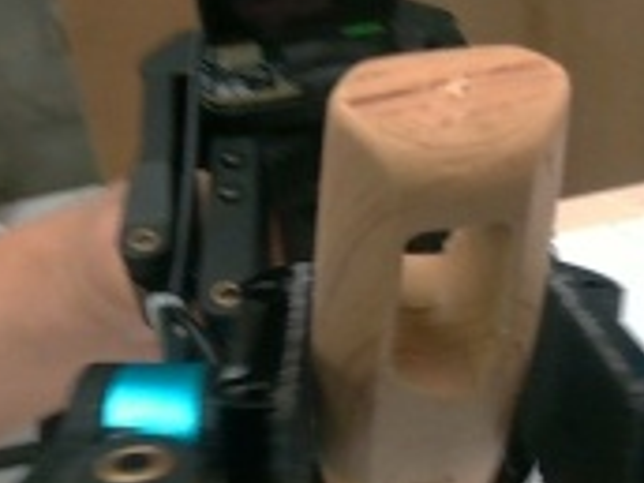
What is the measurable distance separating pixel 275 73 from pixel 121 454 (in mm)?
128

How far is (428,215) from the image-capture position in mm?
74

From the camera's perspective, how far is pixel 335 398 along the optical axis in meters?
0.087

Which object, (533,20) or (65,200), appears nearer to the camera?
(533,20)

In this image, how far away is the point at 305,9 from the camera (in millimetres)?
177

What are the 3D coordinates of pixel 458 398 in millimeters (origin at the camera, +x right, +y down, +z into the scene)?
(15, 17, 86)

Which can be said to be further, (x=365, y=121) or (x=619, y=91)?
(x=619, y=91)

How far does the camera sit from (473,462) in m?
0.093

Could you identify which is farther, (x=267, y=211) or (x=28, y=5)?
(x=28, y=5)

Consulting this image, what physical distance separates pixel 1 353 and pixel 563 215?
47.9cm

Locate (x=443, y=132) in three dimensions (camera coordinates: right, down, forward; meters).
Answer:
(0.011, -0.009, 0.071)

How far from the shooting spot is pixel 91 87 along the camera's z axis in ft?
5.915

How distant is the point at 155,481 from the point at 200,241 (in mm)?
100

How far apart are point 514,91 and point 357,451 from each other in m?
0.042

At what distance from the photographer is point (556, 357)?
3.61 inches

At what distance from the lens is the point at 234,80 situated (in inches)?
7.15

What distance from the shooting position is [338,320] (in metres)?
0.082

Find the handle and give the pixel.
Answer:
[443, 226]
